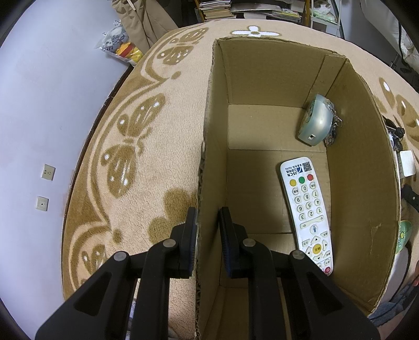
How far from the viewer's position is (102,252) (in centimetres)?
21.8

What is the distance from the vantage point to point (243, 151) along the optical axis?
0.633 feet

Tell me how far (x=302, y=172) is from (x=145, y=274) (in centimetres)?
17.2

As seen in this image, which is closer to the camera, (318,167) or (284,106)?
(318,167)

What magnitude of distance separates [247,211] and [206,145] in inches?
4.49

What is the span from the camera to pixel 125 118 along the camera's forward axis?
0.946 ft

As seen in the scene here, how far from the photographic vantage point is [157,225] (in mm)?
203

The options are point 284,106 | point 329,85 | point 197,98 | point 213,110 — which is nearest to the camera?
point 213,110

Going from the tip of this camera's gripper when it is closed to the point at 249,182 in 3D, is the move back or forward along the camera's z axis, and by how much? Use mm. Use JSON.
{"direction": "forward", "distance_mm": 52}

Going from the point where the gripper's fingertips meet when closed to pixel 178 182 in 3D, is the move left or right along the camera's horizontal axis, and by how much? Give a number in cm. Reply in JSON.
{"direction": "left", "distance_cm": 3.9}

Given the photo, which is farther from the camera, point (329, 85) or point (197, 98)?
point (197, 98)

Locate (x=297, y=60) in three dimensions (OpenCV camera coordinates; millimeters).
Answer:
(92, -113, 117)

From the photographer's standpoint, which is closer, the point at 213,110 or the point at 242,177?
the point at 213,110

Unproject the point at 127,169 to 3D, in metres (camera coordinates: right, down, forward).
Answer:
(-0.133, -0.003, 0.247)

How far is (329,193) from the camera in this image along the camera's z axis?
157 mm

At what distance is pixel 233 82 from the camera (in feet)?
0.552

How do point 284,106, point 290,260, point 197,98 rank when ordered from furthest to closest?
point 197,98
point 284,106
point 290,260

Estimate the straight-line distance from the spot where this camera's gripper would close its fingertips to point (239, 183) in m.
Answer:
0.068

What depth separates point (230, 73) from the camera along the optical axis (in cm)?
15.5

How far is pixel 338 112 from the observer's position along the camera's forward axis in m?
0.132

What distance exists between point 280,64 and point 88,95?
1.151 m

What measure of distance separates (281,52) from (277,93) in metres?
0.065

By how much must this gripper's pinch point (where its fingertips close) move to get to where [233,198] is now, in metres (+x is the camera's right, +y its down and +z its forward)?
(0.029, -0.003, 0.050)

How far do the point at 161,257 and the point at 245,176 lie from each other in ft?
0.459

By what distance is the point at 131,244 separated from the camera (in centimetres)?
20.5

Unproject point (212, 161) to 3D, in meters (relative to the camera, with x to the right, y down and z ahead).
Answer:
(0.003, -0.006, 0.102)

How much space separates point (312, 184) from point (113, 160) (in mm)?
315
